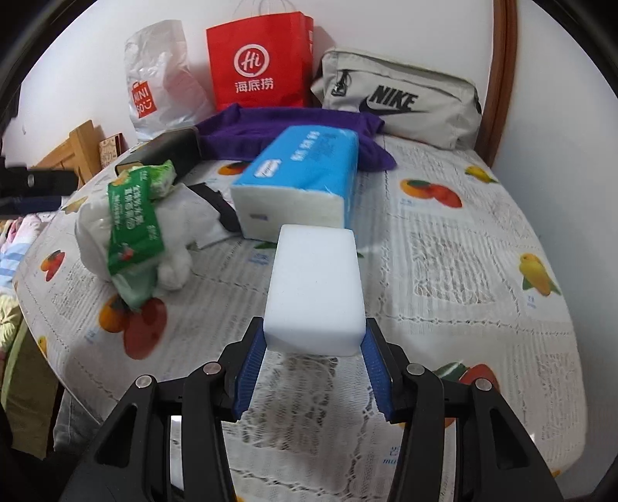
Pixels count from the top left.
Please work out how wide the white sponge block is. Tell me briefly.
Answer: Roughly 4.7 centimetres.
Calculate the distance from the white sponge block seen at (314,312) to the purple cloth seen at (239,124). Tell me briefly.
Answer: Estimated: 50.3 centimetres.
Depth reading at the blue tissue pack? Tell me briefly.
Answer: It's roughly 16.3 centimetres from the lens.
